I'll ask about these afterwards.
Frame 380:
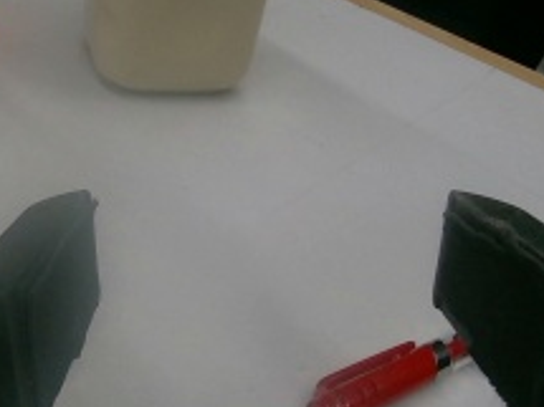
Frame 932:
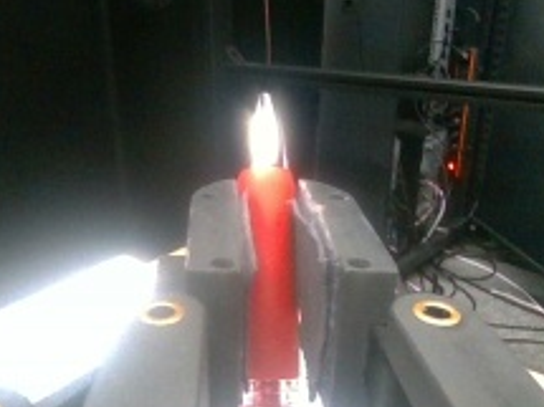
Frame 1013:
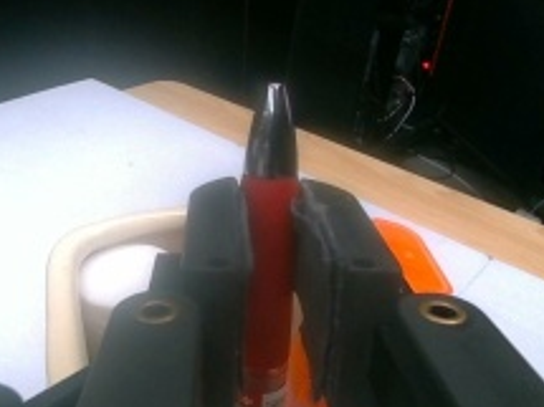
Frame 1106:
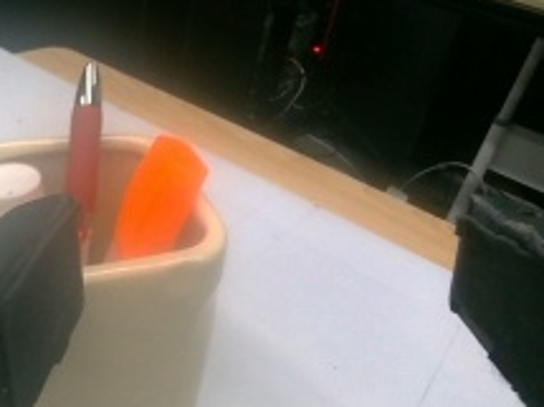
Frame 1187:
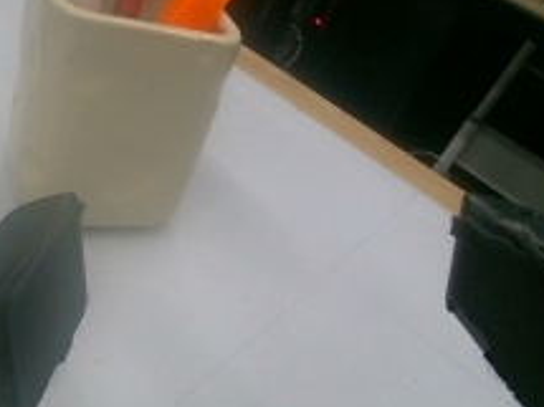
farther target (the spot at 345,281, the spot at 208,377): the spot at 345,281
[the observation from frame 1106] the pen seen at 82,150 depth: 0.191 m
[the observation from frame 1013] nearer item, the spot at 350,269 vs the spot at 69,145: the spot at 350,269
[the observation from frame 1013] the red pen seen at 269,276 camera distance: 0.096 m
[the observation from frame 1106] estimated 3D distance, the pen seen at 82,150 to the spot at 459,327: 0.239 m
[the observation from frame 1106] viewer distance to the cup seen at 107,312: 0.150 m
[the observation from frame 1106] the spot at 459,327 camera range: 0.326 m
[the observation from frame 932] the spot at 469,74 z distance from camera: 1.823 m
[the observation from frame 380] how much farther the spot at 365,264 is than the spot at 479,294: 0.127 m
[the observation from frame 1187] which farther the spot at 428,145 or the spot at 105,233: the spot at 428,145
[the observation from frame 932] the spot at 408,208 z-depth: 1.807 m
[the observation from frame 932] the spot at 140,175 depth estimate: 1.349 m
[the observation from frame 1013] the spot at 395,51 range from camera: 1.770 m
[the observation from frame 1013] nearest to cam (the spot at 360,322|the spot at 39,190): the spot at 360,322
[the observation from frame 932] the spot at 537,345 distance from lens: 1.514 m
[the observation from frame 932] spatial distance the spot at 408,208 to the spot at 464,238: 0.276 m
